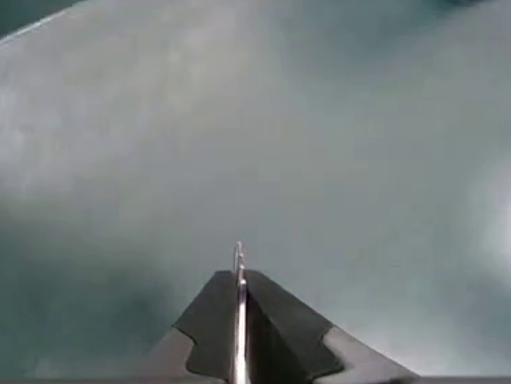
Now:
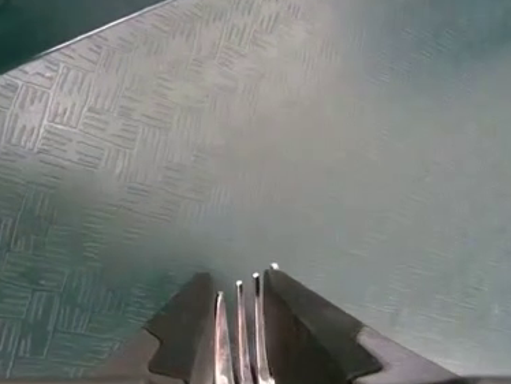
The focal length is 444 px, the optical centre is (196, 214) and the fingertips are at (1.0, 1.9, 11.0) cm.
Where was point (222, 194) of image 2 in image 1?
[158, 199]
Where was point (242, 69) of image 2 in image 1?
[162, 70]
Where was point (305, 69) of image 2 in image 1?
[222, 67]
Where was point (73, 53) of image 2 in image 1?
out of view
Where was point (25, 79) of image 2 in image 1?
out of view
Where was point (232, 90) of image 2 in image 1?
[157, 93]
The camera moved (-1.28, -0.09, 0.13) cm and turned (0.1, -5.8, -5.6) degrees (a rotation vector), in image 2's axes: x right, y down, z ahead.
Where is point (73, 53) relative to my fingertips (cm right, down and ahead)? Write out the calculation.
Match in image 1: out of view, so can't triangulate
Estimated depth ≈ 11.8 cm
Right of the camera = (x - centre x) · depth / focal length = (73 - 196) · 11.8 / 444 = -3.3 cm
Down from the camera = (y - centre y) · depth / focal length = (53 - 214) · 11.8 / 444 = -4.3 cm
From the fingertips = (right, down, depth) - fingertips = (-3.3, -4.3, 11.8) - (1.0, 1.9, 11.0) = (-4.3, -6.2, 0.8) cm
Would the fingertips close on that exact spot? no
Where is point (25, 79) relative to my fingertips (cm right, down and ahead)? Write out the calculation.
Match in image 1: out of view, so can't triangulate
Estimated depth ≈ 11.3 cm
Right of the camera = (x - centre x) · depth / focal length = (25 - 196) · 11.3 / 444 = -4.4 cm
Down from the camera = (y - centre y) · depth / focal length = (79 - 214) · 11.3 / 444 = -3.4 cm
From the fingertips = (right, down, depth) - fingertips = (-4.4, -3.4, 11.3) - (1.0, 1.9, 11.0) = (-5.4, -5.3, 0.3) cm
Would the fingertips close on that exact spot? no
